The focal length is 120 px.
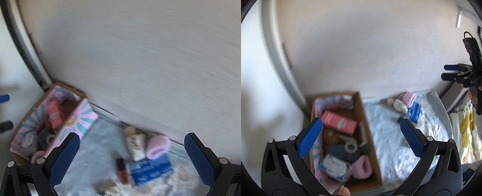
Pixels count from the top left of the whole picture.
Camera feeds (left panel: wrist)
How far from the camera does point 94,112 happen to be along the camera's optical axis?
0.42 metres

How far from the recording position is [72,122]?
35.8 centimetres

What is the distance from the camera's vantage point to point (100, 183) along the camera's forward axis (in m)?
0.30

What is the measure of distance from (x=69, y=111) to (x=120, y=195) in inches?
12.99

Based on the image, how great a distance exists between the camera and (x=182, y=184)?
0.869 ft

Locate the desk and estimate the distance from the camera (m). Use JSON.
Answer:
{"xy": [98, 142], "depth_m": 0.382}

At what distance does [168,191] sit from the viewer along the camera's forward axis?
0.26 meters

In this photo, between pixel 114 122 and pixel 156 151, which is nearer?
pixel 156 151

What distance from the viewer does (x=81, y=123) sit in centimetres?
39.0

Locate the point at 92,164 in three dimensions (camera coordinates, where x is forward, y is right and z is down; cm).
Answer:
(33.9, -9.0, 20.3)

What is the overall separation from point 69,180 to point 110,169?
0.15 metres

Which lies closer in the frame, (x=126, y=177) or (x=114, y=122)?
(x=126, y=177)

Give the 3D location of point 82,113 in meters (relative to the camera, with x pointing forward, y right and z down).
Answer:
(0.381, -0.121, 0.048)

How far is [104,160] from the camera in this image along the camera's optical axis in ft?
1.13

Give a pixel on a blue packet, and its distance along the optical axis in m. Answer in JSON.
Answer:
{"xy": [150, 170], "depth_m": 0.290}

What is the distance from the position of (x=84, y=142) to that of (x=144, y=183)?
0.744 feet

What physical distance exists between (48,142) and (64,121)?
4.01 inches

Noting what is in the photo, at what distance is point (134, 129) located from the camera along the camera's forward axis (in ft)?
1.18
